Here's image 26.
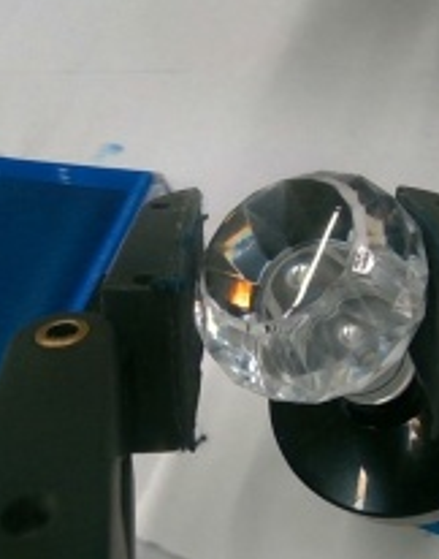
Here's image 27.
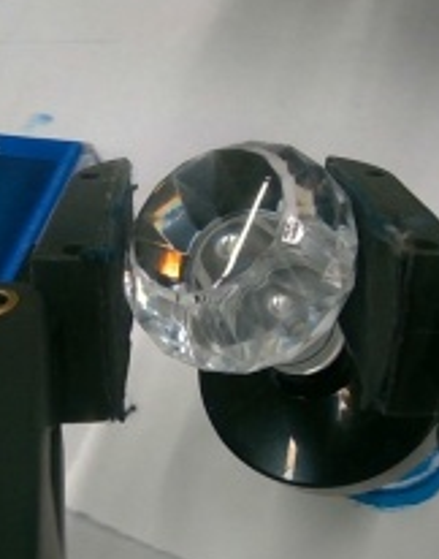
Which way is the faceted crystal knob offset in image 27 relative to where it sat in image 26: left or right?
Left
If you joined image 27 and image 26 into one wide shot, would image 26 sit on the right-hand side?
No
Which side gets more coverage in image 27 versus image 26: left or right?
Right
